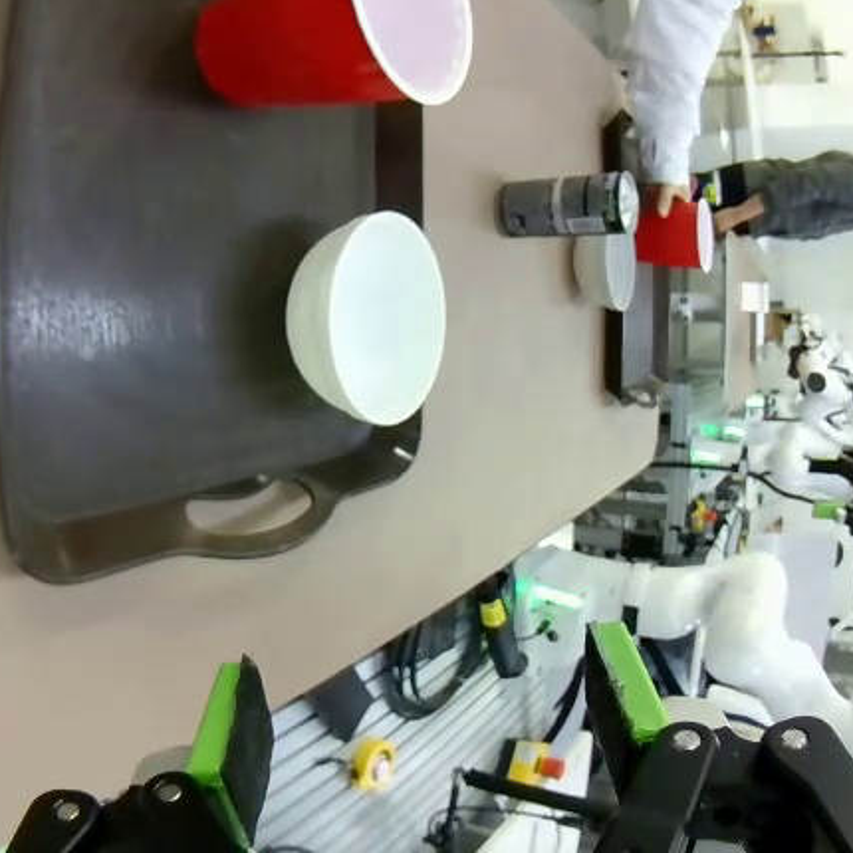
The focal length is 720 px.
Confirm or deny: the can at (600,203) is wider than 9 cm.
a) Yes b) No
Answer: b) No
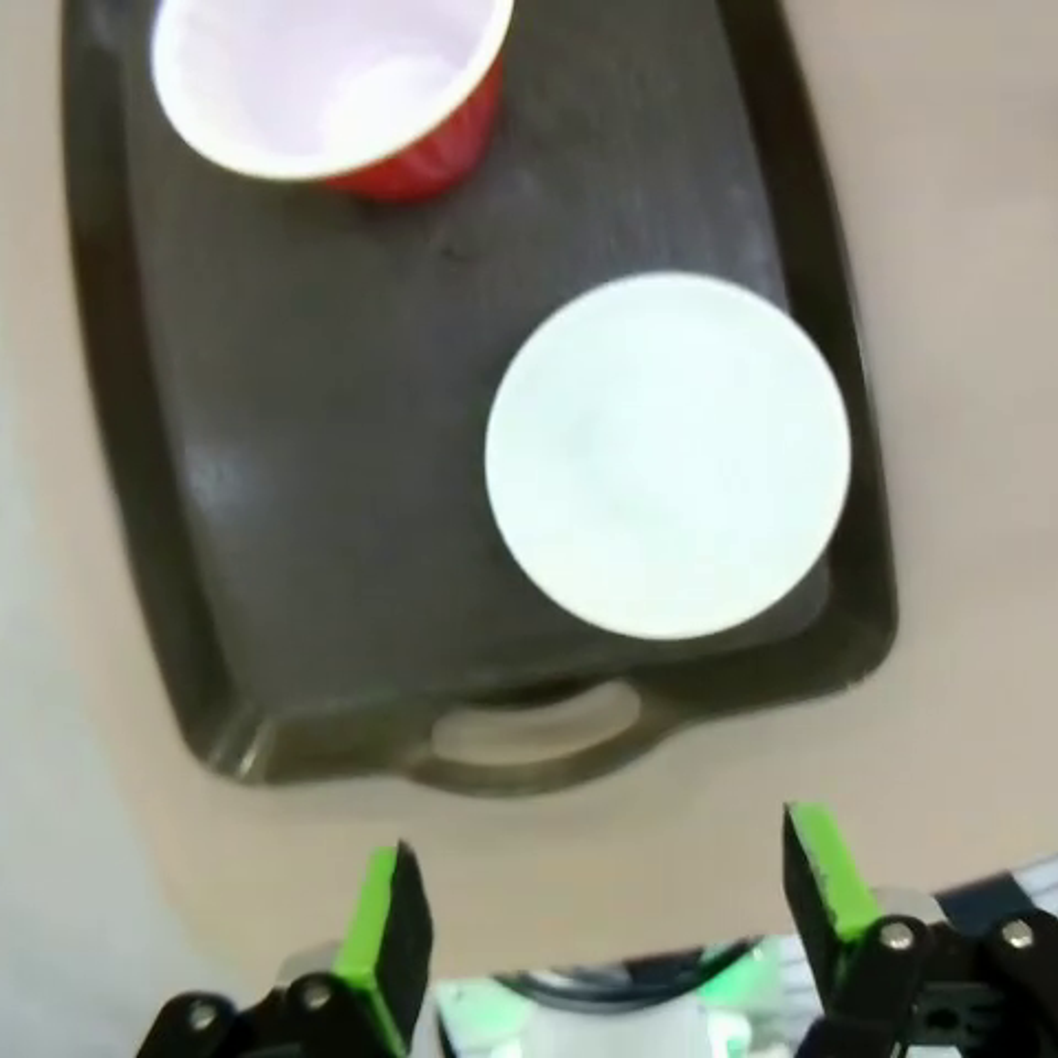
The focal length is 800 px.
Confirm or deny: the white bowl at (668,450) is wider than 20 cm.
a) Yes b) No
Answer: b) No
